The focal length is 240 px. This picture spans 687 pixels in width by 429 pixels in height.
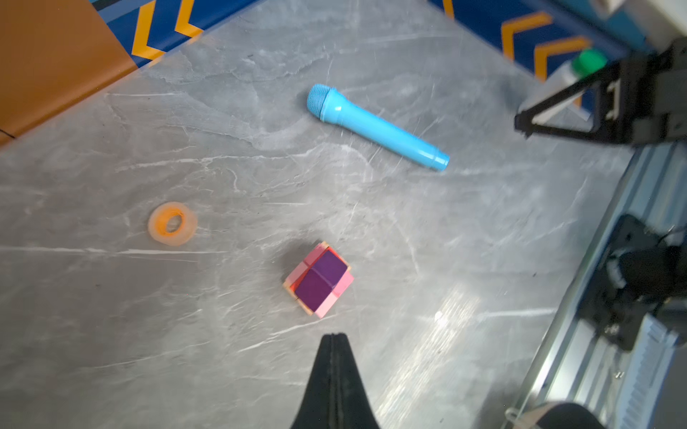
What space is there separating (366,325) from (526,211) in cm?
30.3

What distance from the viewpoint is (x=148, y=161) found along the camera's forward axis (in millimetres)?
351

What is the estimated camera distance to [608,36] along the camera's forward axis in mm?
430

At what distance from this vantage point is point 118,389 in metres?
0.26

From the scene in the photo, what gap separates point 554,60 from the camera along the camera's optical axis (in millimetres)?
498

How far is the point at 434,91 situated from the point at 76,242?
0.58 meters

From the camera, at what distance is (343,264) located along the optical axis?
0.866ft

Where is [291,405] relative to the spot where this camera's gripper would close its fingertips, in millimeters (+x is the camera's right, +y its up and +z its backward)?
(-48, -155, -178)

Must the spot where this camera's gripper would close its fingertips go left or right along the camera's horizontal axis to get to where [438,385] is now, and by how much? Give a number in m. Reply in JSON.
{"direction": "right", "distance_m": 0.127}

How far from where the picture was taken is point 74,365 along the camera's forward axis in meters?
0.27

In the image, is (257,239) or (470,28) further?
(470,28)

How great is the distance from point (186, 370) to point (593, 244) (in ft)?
1.92

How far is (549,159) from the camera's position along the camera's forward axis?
1.361 ft

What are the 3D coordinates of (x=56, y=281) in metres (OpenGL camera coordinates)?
(-0.337, -0.081, -0.291)

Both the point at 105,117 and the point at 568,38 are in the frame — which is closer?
the point at 105,117

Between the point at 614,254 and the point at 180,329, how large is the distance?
1.973ft

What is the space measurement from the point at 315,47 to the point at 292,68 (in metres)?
0.07

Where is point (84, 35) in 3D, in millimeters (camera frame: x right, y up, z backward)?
(-368, 242, -354)

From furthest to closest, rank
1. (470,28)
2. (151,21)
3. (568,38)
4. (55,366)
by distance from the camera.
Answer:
(470,28) > (568,38) > (151,21) > (55,366)

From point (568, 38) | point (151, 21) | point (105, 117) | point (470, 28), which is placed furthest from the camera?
point (470, 28)

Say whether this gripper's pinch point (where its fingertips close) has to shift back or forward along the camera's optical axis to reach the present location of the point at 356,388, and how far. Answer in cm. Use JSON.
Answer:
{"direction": "back", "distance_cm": 2.7}

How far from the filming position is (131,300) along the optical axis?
29.1 centimetres

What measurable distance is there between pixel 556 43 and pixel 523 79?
102 mm

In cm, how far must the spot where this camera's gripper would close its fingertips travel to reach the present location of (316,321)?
22.3

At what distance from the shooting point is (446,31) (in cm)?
49.9

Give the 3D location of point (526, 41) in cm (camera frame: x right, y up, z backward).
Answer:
(40.9, 33.6, -51.2)

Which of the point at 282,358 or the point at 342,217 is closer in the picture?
the point at 282,358
